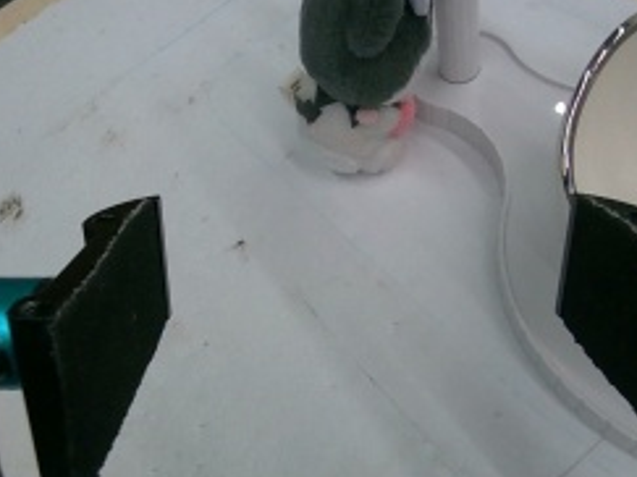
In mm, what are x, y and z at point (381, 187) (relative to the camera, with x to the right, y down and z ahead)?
(31, -25, 279)

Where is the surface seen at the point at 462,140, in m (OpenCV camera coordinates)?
(0.071, -0.049, 0.283)

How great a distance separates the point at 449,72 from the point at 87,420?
0.25 meters

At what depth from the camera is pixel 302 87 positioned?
0.874 feet

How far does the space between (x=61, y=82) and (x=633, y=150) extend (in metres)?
0.35

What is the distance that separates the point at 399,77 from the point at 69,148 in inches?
8.95

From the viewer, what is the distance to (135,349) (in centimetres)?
9.0

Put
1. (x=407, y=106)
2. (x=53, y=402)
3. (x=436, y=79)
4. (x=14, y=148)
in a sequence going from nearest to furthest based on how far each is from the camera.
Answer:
(x=53, y=402) < (x=407, y=106) < (x=436, y=79) < (x=14, y=148)

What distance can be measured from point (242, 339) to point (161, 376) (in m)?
0.04

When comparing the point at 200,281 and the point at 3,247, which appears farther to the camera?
the point at 3,247

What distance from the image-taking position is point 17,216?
1.084 ft

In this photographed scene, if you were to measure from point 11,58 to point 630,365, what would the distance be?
1.496 feet

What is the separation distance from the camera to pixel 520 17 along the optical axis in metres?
0.31

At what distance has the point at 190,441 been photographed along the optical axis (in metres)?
0.24

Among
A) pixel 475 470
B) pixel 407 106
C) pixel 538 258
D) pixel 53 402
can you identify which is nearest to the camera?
pixel 53 402

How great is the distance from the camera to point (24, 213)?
329 mm

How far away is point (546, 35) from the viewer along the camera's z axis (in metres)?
0.30

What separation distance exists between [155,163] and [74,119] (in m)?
0.08

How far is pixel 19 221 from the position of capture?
0.33 metres

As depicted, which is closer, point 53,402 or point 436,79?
point 53,402

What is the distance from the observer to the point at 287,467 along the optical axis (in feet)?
0.74

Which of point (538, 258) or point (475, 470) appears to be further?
point (538, 258)

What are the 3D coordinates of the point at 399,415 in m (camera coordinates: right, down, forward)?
(0.031, 0.068, 0.225)
